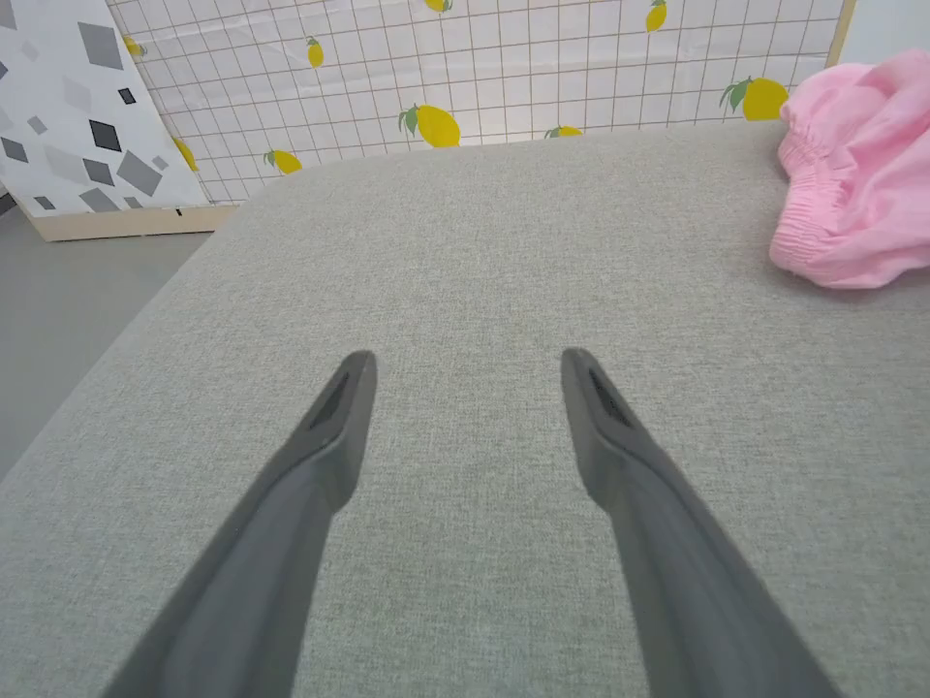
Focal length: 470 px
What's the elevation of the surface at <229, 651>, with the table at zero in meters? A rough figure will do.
0.12 meters
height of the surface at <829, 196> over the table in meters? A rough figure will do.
0.03 meters
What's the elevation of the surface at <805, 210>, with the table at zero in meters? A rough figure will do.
0.03 meters
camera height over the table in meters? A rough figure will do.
0.18 meters
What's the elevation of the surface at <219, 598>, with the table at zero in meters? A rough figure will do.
0.12 meters
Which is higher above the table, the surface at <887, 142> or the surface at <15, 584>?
the surface at <887, 142>
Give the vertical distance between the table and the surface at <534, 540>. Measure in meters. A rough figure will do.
0.00 meters
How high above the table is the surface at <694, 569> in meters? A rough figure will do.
0.11 meters
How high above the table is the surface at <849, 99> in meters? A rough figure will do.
0.02 meters
